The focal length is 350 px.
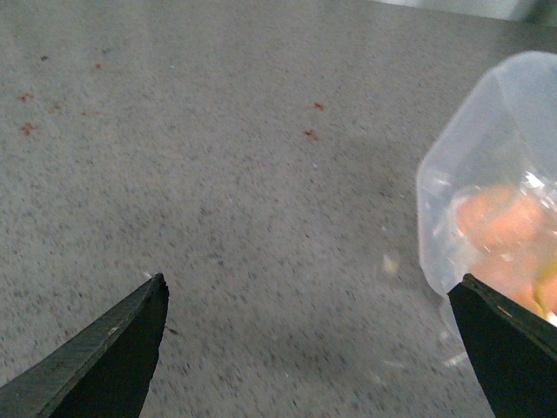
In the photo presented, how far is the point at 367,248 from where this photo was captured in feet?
0.809

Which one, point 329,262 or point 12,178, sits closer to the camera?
point 329,262

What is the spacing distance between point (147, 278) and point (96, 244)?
0.159 ft

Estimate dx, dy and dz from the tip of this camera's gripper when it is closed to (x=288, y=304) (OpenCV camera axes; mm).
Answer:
(-2, 35, 117)

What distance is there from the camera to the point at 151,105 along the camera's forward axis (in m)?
0.343

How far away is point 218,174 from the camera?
0.941 feet

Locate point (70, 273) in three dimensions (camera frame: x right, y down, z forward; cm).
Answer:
(-13.6, 3.9, 22.6)

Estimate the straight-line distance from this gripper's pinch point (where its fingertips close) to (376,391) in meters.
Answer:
0.124

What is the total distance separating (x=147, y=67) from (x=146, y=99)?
0.065 m

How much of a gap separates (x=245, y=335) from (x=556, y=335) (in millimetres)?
160

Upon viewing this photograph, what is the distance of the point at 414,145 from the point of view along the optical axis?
1.048ft

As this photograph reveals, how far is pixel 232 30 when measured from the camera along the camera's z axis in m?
0.453

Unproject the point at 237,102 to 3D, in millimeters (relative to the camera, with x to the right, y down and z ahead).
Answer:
(-41, -114, 352)

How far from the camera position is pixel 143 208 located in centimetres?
26.1

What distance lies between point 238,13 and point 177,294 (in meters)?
0.430

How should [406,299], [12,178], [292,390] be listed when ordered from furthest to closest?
[12,178], [406,299], [292,390]

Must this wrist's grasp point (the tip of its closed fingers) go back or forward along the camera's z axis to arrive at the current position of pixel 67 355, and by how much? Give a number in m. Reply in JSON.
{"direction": "back", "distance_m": 0.035}

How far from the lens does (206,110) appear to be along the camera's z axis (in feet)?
1.120

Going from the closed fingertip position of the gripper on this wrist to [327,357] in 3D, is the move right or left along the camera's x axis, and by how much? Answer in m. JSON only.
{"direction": "right", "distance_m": 0.020}

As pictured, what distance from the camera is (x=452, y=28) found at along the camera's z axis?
48.8 cm

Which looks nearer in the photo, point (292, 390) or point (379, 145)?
point (292, 390)

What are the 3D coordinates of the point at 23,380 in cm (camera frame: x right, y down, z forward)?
(-4.5, 2.9, 6.1)

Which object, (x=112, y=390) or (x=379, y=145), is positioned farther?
(x=379, y=145)

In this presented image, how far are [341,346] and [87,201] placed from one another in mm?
211

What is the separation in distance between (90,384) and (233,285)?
16.1 centimetres

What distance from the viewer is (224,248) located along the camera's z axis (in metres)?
0.243

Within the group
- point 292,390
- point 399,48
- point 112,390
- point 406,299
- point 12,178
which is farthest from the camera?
point 399,48
